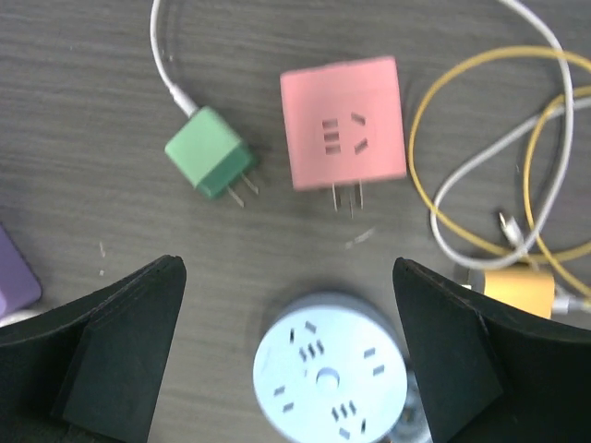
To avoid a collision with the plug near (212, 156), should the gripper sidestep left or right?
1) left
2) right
2
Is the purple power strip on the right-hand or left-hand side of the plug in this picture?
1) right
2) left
2
